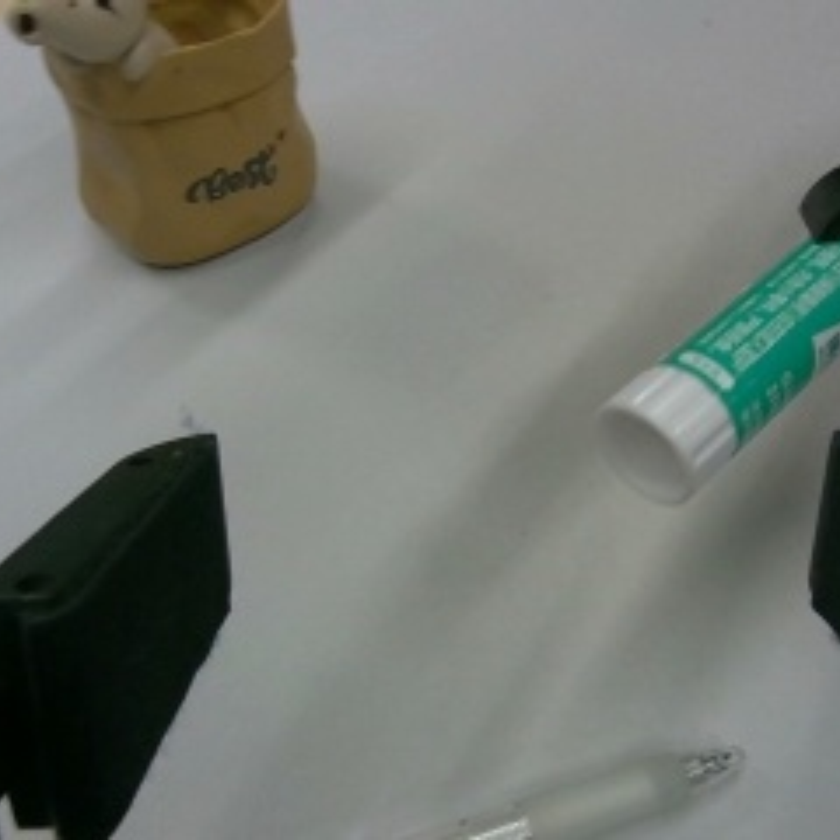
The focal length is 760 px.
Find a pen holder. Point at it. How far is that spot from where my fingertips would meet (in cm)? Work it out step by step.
Where the fingertips would meet: pixel (526, 471), depth ~ 11.4 cm
Pen holder: pixel (197, 155), depth ~ 24.0 cm
Forward = object depth - fingertip depth = 24.0 - 11.4 = 12.6 cm
Right of the fingertips ~ -9.3 cm
Down from the fingertips ~ -9.1 cm
Total distance = sqrt(forward**2 + right**2 + down**2) = sqrt(12.6**2 + (-9.3)**2 + (-9.1)**2) = 18.1 cm
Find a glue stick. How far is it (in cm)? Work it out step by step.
Pixel: (701, 400)
Edges: (735, 301), (810, 379)
Apparent span = sqrt((810 - 735)**2 + (379 - 301)**2) = 108 px
True span ~ 2.3 cm
Depth = focal length * true span / apparent span = 760 * 2.3 / 108 = 16.2 cm
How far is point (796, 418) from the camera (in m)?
0.24
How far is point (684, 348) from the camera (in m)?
0.16
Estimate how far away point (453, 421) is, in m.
0.24
